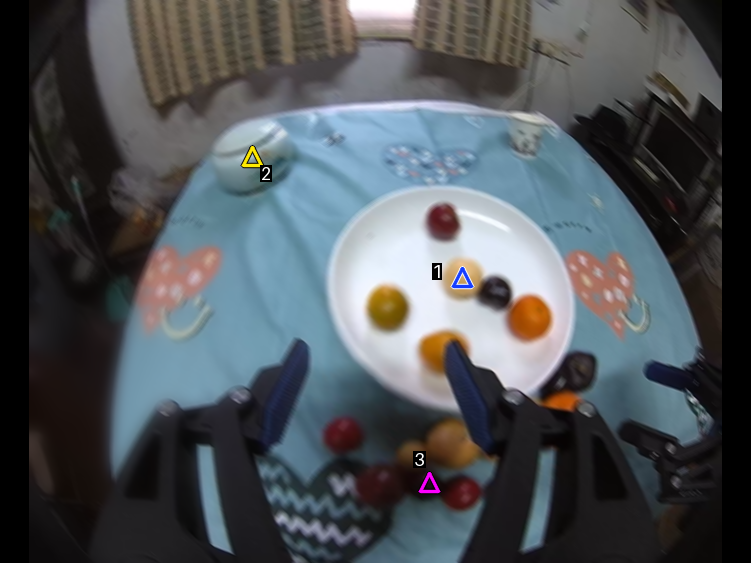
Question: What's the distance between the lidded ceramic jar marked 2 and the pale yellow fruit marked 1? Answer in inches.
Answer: 12.6 inches

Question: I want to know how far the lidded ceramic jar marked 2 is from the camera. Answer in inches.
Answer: 12.8 inches

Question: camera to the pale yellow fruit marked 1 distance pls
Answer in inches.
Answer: 9.5 inches

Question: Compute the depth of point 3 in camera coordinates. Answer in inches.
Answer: 6.0 inches

